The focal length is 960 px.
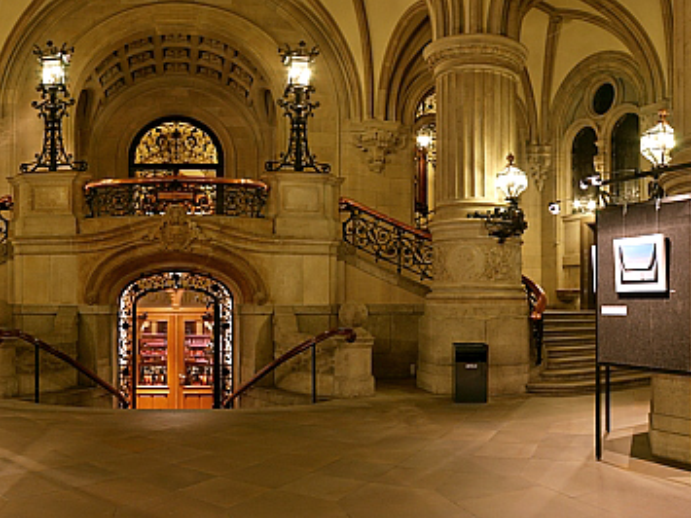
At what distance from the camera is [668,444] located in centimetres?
919

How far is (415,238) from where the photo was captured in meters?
17.5

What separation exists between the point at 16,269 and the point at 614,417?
346 inches

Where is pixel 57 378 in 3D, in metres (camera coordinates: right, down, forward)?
(-4.37, 1.83, 14.18)

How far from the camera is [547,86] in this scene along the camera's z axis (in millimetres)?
24005

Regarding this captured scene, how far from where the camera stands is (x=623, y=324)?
30.1ft

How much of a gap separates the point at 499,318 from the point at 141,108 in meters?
13.0

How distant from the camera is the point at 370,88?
21577 millimetres

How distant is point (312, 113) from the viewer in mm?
21692

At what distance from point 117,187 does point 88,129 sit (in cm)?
864

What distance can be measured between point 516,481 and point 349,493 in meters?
1.45

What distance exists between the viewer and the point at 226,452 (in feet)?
29.2

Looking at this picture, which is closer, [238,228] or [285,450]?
[285,450]

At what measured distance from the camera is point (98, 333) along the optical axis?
580 inches

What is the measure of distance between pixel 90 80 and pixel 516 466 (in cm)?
1607

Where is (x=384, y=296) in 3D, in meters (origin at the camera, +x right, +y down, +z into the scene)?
(0.57, 0.62, 16.23)

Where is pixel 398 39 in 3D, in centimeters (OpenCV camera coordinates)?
(104, -471, 2112)

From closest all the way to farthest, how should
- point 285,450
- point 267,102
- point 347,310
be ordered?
1. point 285,450
2. point 347,310
3. point 267,102

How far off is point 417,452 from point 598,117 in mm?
16410

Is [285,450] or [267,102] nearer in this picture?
[285,450]

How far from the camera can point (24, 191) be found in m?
14.6

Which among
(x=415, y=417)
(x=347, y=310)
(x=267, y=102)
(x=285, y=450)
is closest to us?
(x=285, y=450)

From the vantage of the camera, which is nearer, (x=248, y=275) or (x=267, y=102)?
(x=248, y=275)
